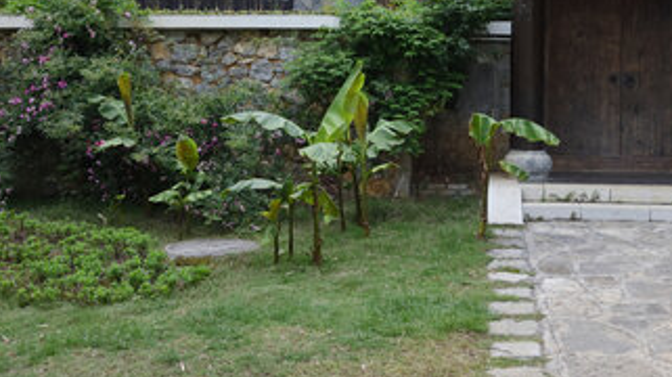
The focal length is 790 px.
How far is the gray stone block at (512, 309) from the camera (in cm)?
456.4
